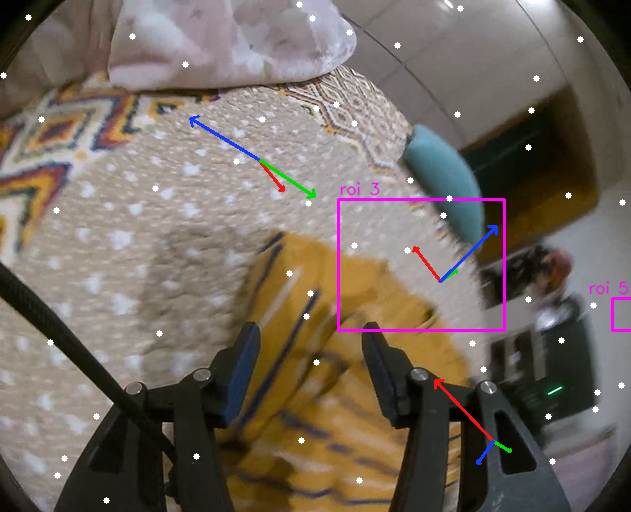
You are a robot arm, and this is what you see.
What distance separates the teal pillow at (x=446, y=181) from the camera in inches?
about 23.4 inches

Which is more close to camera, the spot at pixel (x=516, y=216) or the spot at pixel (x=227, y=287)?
the spot at pixel (x=227, y=287)

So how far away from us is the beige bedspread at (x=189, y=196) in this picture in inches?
about 7.2 inches

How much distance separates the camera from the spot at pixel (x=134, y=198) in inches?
about 5.8 inches

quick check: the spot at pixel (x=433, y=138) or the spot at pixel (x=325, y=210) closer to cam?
the spot at pixel (x=325, y=210)

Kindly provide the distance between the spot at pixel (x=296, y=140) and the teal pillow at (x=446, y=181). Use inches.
about 19.5 inches

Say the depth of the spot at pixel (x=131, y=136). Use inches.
about 6.2 inches

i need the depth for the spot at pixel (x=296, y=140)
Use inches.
about 12.5 inches

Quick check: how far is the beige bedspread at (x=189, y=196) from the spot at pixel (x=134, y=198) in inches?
about 2.0 inches

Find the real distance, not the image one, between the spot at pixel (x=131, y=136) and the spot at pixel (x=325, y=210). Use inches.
about 9.5 inches

